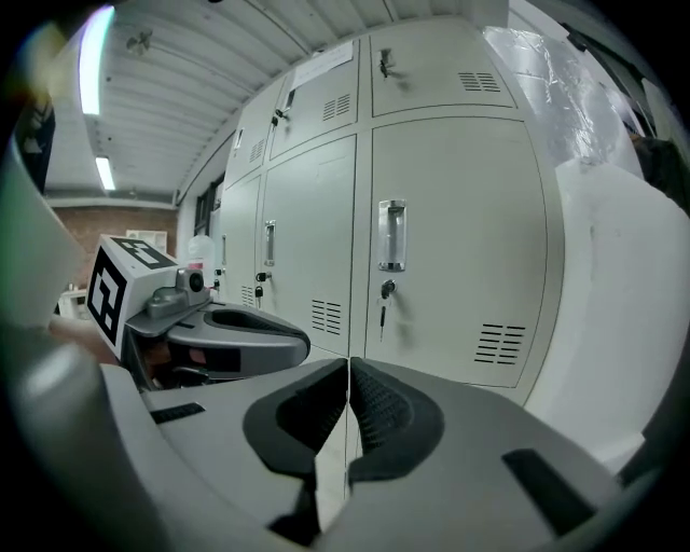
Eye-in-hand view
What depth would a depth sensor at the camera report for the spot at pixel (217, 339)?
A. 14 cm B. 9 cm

B

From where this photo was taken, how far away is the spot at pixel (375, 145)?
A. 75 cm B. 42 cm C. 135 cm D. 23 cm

D

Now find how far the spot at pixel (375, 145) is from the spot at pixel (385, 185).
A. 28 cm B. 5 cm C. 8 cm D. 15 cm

C

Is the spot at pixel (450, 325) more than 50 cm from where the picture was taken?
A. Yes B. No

B

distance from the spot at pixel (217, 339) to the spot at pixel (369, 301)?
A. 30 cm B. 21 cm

B

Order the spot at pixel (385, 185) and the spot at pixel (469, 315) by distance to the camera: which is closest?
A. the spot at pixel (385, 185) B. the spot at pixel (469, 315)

B

